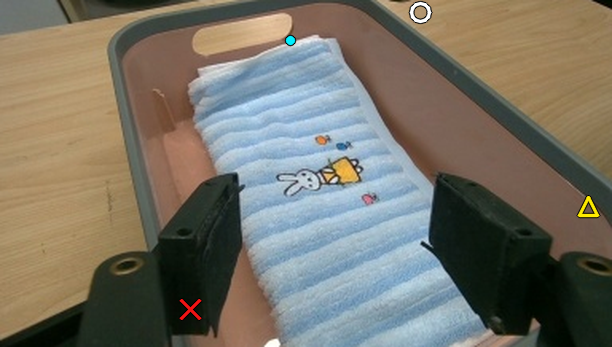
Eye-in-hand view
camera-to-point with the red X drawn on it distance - 72 mm
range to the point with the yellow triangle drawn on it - 162 mm
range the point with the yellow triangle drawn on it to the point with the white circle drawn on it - 366 mm
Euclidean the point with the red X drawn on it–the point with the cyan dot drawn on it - 263 mm
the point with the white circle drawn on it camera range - 451 mm
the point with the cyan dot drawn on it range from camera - 293 mm
